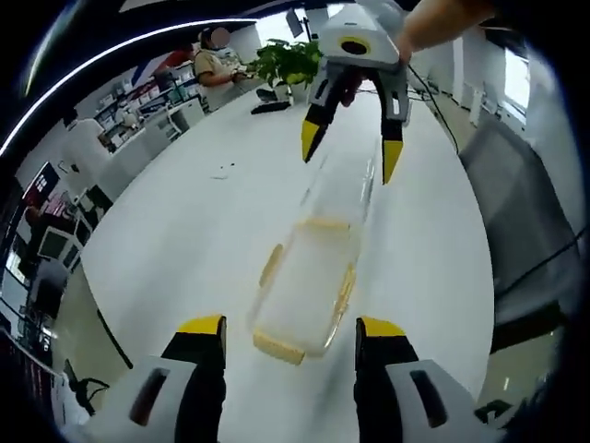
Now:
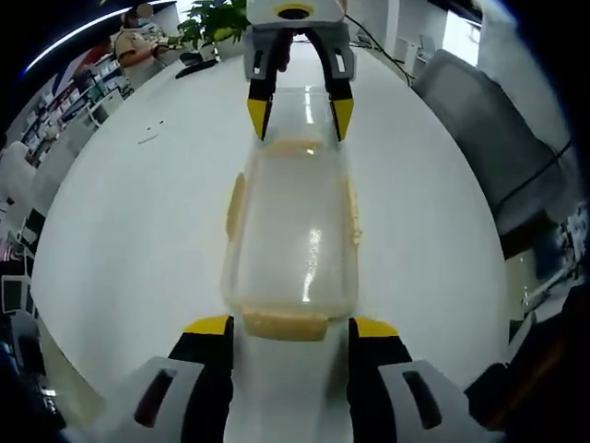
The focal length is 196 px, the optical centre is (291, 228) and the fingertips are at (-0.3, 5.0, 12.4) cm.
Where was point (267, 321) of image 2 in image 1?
[269, 344]
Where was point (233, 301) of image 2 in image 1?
[253, 327]
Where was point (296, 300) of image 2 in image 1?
[293, 337]
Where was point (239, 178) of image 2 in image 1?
[278, 245]
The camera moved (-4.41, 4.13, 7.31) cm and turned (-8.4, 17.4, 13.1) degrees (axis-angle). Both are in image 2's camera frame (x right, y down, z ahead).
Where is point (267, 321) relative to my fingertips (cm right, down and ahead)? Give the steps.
Match in image 1: (269, 344)
Lens distortion: too large to triangulate
Depth by eye ≈ 13.0 cm
Right of the camera ≈ -1.7 cm
Down from the camera ≈ 6.7 cm
From the fingertips = (right, down, depth) - fingertips = (-1.7, 6.7, 13.0) - (-0.3, 5.0, 12.4) = (-1.4, 1.7, 0.6) cm
If I closed now, would that point be between the fingertips? maybe
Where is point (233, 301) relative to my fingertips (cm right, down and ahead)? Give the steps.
Match in image 1: (253, 327)
Lens distortion: too large to triangulate
Depth by eye ≈ 15.0 cm
Right of the camera ≈ -4.8 cm
Down from the camera ≈ 6.0 cm
From the fingertips = (right, down, depth) - fingertips = (-4.8, 6.0, 15.0) - (-0.3, 5.0, 12.4) = (-4.5, 1.0, 2.6) cm
If I closed now, would that point be between the fingertips? no
